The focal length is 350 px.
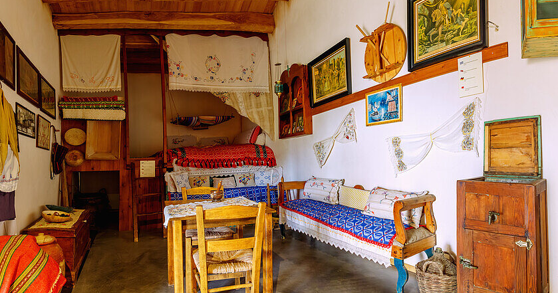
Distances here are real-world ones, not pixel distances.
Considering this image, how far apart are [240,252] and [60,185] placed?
13.8 ft

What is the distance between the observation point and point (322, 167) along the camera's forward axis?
17.2 feet

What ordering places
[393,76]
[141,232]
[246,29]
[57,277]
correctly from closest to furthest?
[57,277] < [393,76] < [141,232] < [246,29]

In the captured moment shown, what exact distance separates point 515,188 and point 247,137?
5915 millimetres

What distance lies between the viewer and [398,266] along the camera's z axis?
2.91m

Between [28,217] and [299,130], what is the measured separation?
3.92m

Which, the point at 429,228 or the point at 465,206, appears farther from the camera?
the point at 429,228

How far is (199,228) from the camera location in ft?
7.41

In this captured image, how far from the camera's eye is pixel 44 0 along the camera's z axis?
5.04 m

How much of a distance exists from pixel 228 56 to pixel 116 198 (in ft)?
14.4

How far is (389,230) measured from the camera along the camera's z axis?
307cm

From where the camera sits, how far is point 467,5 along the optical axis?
9.48 feet

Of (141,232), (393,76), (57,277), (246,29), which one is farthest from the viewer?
(246,29)

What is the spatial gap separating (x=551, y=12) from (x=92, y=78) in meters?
6.46

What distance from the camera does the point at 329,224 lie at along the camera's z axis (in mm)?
3691

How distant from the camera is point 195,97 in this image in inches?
352

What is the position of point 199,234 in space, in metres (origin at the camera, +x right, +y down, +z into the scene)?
(-0.53, 0.58, 2.28)

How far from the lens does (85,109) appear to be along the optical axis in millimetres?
5833

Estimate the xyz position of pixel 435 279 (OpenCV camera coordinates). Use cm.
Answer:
(120, 102, 274)

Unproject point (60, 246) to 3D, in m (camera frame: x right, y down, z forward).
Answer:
(-2.14, 0.97, 3.31)

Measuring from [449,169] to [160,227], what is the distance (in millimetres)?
4861

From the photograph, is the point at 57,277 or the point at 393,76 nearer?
the point at 57,277

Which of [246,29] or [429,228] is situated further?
[246,29]
